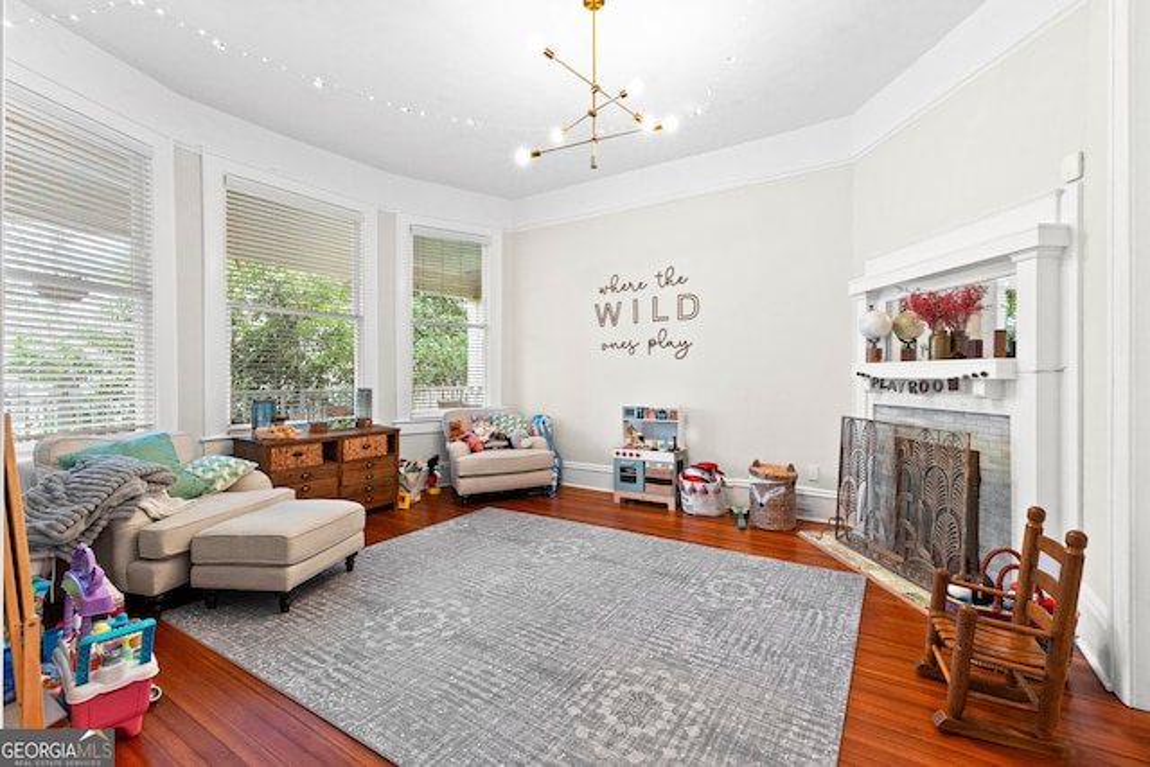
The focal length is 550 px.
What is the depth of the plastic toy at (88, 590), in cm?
206.4
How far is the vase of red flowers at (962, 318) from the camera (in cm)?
303.5
